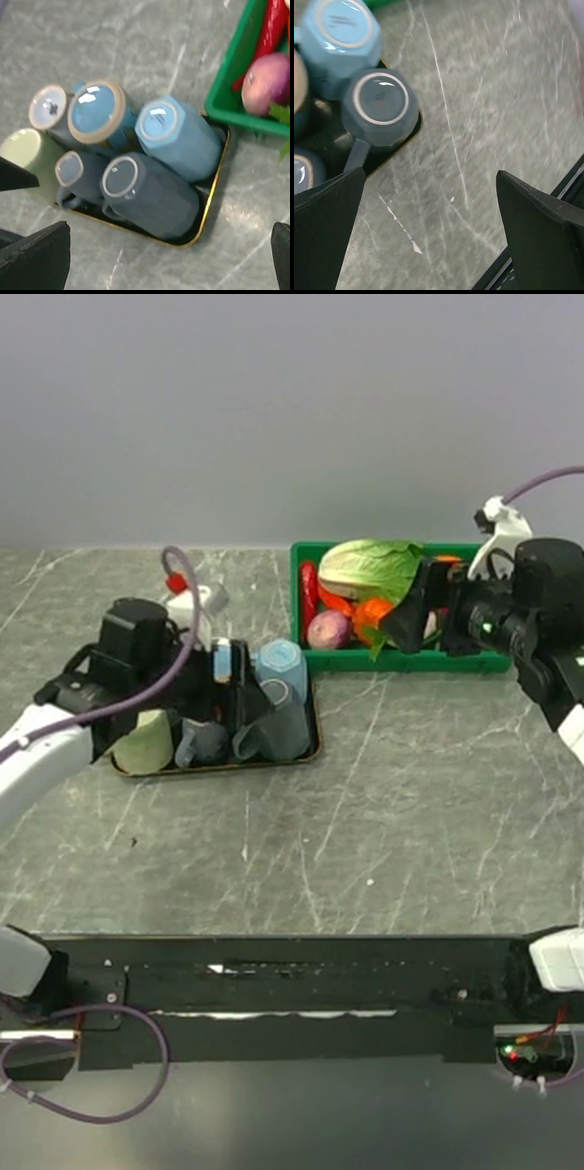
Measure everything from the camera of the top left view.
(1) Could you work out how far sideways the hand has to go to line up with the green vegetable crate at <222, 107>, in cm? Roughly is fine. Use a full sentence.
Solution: In the left-right direction, the green vegetable crate at <222, 107> is displaced from the claw by 5cm right.
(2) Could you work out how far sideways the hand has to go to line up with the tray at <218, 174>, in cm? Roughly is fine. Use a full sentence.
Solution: In the left-right direction, the tray at <218, 174> is displaced from the claw by 5cm right.
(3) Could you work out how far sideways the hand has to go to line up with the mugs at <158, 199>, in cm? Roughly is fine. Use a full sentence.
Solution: In the left-right direction, the mugs at <158, 199> is displaced from the claw by 2cm left.
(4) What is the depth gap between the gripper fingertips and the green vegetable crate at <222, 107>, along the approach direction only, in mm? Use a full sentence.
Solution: Measured along the approach axis, the fingertips are short of the green vegetable crate at <222, 107> by 279mm.
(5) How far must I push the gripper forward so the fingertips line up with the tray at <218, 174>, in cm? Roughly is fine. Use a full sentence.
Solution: Projected onto the approach axis, the distance from the fingertips to the tray at <218, 174> comes to 21cm.
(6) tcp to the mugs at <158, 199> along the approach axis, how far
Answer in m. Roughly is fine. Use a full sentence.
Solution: In the gripper's forward direction, the gap from the tips to the mugs at <158, 199> measures 0.16m.
